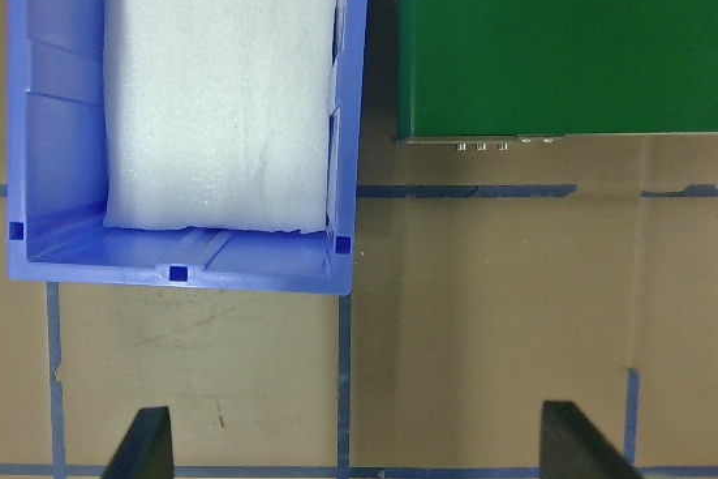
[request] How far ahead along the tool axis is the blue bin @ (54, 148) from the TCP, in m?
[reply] 0.228
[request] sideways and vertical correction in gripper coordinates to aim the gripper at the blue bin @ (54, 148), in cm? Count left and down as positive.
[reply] (+17.2, -6.7)
